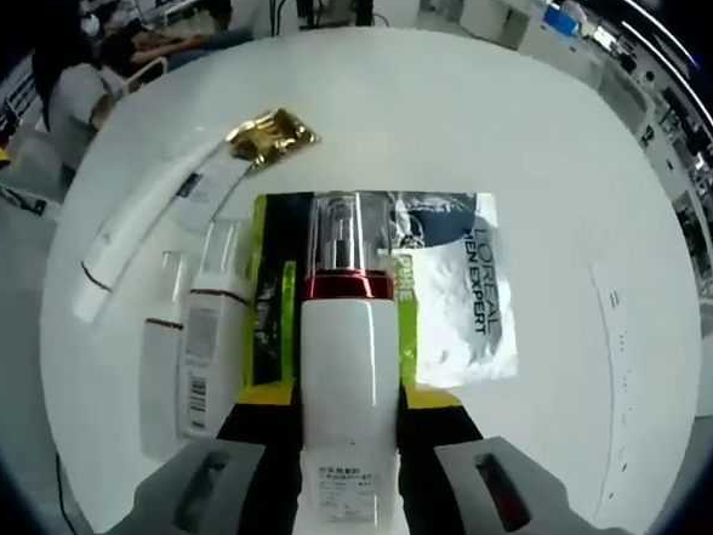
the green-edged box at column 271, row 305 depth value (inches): 5
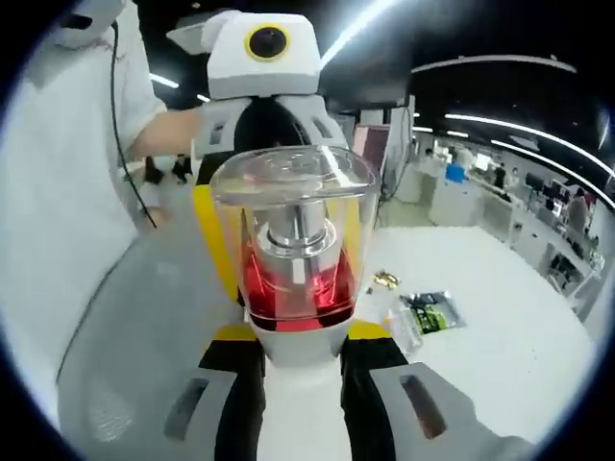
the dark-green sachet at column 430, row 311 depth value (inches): 14
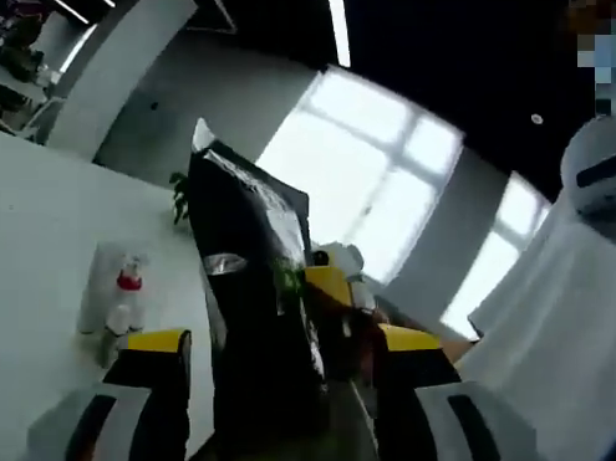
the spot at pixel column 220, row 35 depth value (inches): 110
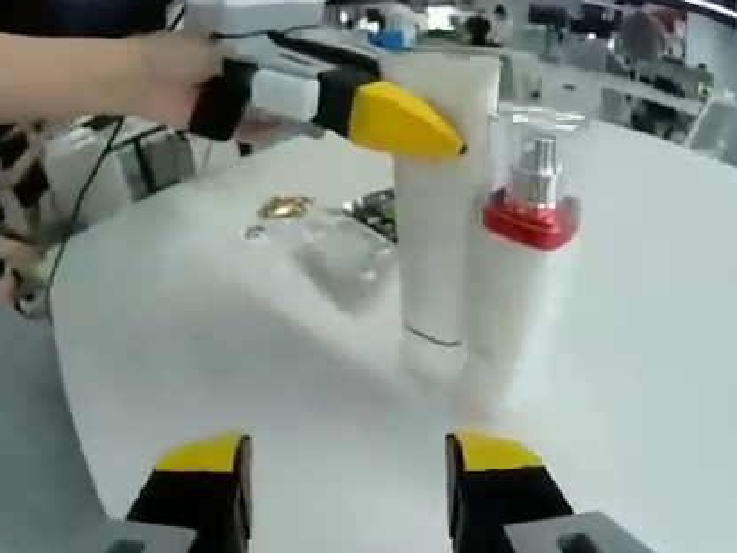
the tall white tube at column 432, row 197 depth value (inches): 7
